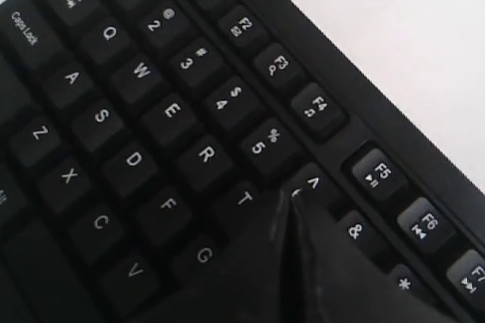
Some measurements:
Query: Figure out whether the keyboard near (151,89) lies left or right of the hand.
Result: Left
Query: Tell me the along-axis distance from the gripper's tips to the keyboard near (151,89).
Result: 0.056 m
